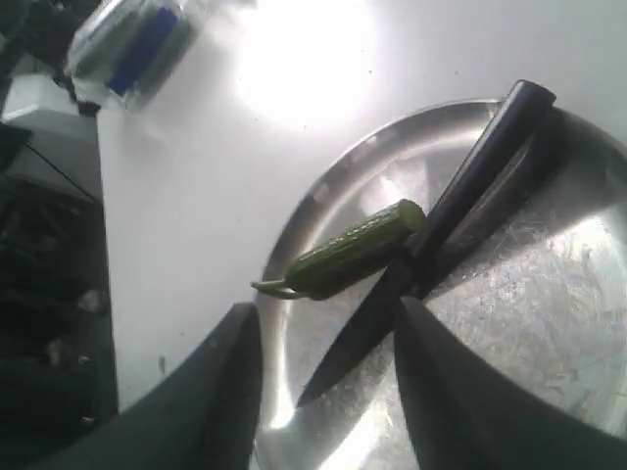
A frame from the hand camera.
The distance from the camera to the surface at column 361, row 385 is 28.1 cm.
The surface at column 364, row 125 is at a depth of 39.7 cm.
In this photo, of the surface at column 277, row 98 and the surface at column 307, row 336, the one closer to the camera is the surface at column 307, row 336.
The camera is separated from the surface at column 246, row 118 by 53.8 cm.
Of the surface at column 269, row 64 and the surface at column 552, row 349, the one farther from the camera is the surface at column 269, row 64.
